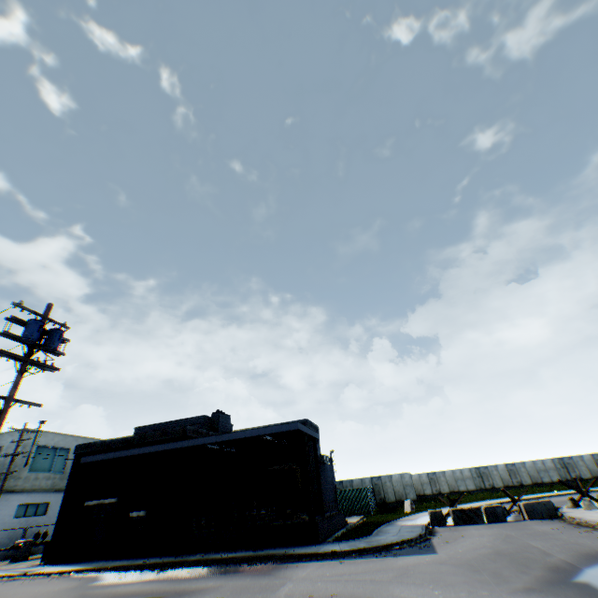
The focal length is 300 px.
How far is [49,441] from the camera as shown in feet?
99.4

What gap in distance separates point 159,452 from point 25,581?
810 cm

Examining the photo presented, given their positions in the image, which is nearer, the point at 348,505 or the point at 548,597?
the point at 548,597

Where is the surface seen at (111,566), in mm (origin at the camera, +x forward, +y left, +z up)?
(16062, 10064, -14381)

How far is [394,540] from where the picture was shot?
1452 cm

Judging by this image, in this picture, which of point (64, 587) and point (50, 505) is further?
point (50, 505)

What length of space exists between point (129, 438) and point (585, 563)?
25179 millimetres

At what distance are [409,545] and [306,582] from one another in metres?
6.88

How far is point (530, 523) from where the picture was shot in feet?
53.6

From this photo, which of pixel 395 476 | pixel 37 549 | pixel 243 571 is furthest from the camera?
pixel 395 476

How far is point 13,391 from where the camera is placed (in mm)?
10547

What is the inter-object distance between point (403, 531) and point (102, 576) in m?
16.0

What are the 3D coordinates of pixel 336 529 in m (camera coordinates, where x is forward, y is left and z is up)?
(20.08, -2.54, -15.47)

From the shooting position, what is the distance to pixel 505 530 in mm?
15242

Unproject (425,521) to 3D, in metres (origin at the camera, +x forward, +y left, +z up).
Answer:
(19.97, -8.46, -14.88)

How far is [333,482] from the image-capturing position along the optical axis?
26703 mm

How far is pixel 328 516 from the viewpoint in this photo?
18812 mm

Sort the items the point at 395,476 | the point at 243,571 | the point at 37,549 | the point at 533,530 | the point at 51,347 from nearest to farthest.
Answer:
the point at 51,347, the point at 243,571, the point at 533,530, the point at 37,549, the point at 395,476

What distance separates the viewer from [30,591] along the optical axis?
1320cm

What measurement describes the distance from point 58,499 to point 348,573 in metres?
33.9

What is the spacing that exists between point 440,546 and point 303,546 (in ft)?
22.6

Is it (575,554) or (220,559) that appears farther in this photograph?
(220,559)

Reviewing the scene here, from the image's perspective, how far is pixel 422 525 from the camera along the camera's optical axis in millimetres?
18422
